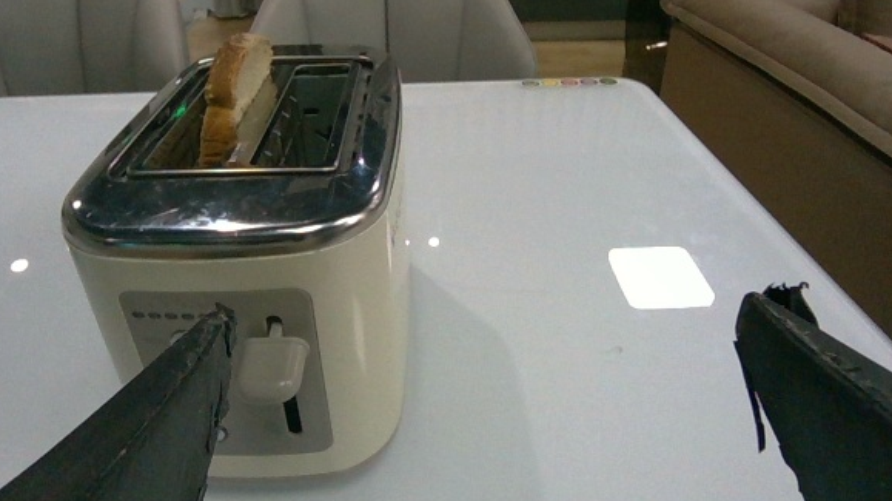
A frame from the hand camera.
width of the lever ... 2.6 centimeters.
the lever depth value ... 25.0 centimeters.
